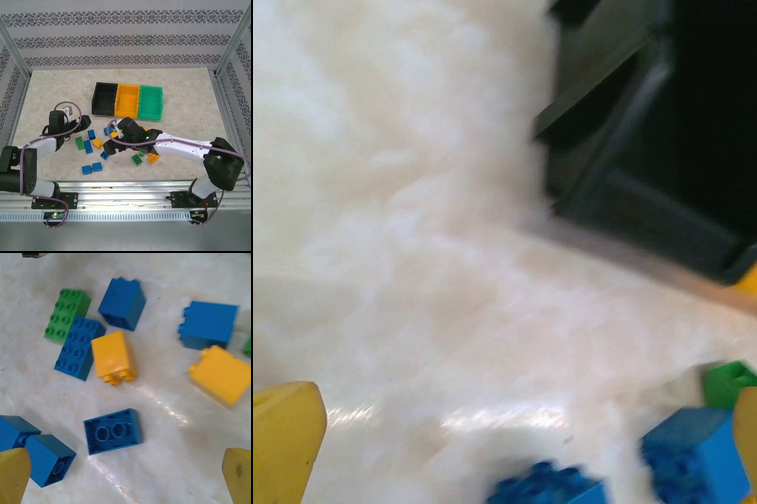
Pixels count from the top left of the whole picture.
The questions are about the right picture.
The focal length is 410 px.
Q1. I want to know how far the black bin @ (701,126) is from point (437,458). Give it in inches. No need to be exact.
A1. About 9 in.

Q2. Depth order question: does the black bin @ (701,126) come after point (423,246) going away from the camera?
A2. yes

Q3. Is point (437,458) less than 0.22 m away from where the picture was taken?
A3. yes

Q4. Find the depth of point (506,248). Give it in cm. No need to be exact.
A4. It's 18 cm away.

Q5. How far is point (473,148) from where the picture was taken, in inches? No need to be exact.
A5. It's roughly 7 in from the lens.

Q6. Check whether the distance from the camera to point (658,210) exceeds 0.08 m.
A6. yes

